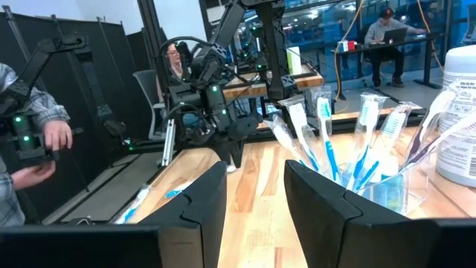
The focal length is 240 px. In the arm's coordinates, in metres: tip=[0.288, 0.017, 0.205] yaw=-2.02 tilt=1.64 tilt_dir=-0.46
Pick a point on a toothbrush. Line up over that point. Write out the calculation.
Toothbrush: pixel (439, 107)
Spot straight below the gripper: below the picture
Offset right in the picture ≈ 0.247 m
Offset up in the picture ≈ 0.213 m
Picture right, in the arm's axes = (cos(yaw), sin(yaw)) = (cos(-2.02), sin(-2.02)) = (-0.434, -0.901)
Picture up, in the arm's axes = (-sin(yaw), cos(yaw)) = (0.901, -0.434)
Move = offset right × picture right + offset up × picture up = 0.247 × (-0.434, -0.901) + 0.213 × (0.901, -0.434) = (0.085, -0.315) m
Target = tip + move = (0.288, 0.017) + (0.085, -0.315) = (0.373, -0.298) m
Distance to move = √(0.085² + (-0.315)²) = 0.326 m
Lined up to begin with (within 0.02 m)? 0.326 ≥ 0.02, so no
